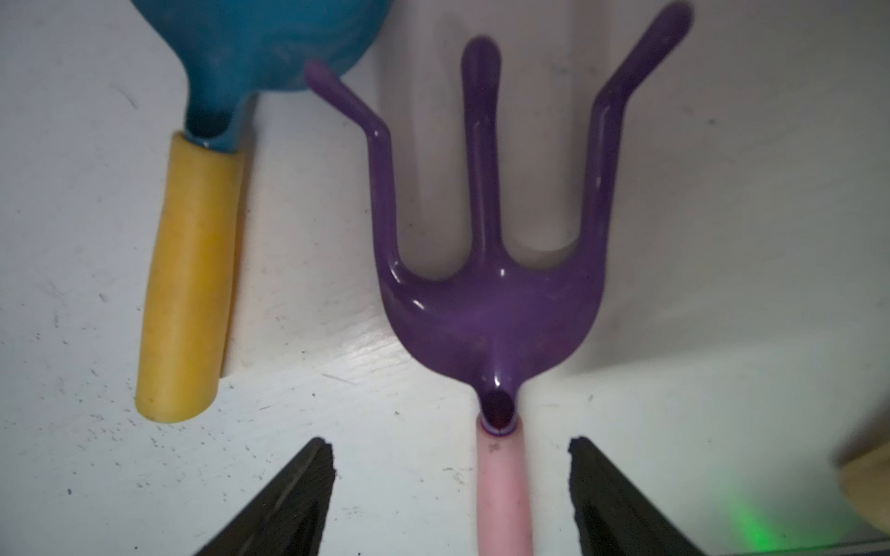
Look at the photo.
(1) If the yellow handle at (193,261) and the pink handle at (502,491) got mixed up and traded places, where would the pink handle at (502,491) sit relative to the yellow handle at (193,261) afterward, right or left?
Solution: Left.
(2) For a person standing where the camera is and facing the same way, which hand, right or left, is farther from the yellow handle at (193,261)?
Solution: Right.
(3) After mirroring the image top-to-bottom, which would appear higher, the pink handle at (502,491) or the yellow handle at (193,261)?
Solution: The pink handle.
